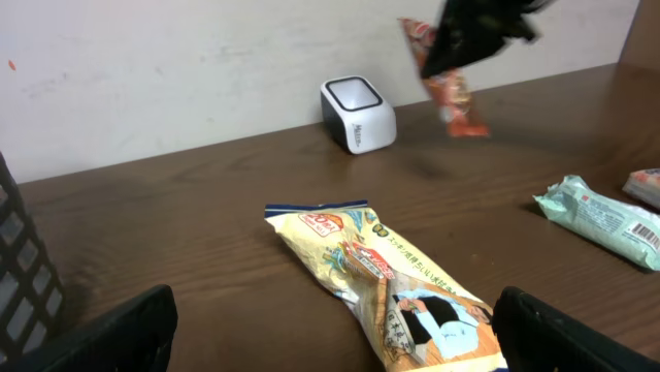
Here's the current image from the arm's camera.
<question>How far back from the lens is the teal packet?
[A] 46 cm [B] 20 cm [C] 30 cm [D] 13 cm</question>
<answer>C</answer>
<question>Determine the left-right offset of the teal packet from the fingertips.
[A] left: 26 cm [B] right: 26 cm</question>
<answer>B</answer>
